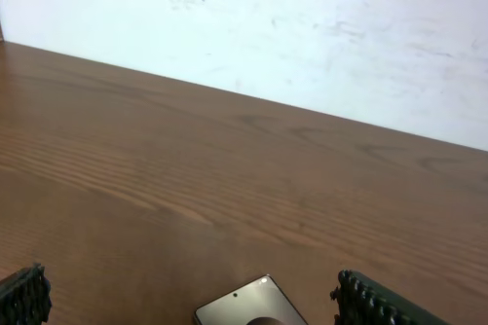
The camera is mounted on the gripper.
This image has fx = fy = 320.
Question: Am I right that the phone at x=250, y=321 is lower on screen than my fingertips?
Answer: yes

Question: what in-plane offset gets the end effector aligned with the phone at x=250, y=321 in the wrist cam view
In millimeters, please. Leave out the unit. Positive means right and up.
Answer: +41, -136

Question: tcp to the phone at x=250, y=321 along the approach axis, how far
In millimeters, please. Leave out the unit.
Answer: 98

